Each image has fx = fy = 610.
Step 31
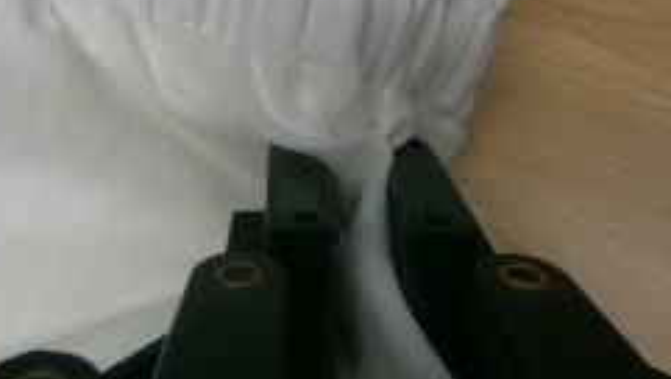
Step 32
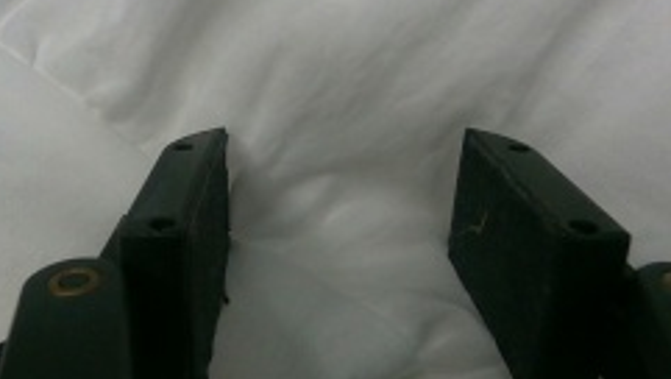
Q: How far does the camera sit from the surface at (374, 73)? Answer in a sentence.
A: I'd say 155 millimetres.
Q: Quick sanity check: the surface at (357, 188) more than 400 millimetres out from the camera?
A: no
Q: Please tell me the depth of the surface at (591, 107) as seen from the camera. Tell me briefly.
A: 148 millimetres.
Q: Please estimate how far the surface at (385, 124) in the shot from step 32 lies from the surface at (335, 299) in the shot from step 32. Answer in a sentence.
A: I get 46 millimetres.
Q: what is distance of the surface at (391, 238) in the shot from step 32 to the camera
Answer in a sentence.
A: The camera is 141 millimetres from the surface at (391, 238) in the shot from step 32.
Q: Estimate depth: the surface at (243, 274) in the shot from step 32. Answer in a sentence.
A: I'd say 147 millimetres.
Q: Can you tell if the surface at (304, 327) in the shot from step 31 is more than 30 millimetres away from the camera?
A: yes
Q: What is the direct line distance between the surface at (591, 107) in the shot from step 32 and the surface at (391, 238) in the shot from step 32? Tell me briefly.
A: Straight line: 57 millimetres.
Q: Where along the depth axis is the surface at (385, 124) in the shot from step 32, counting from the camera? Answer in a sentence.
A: The camera is 153 millimetres from the surface at (385, 124) in the shot from step 32.
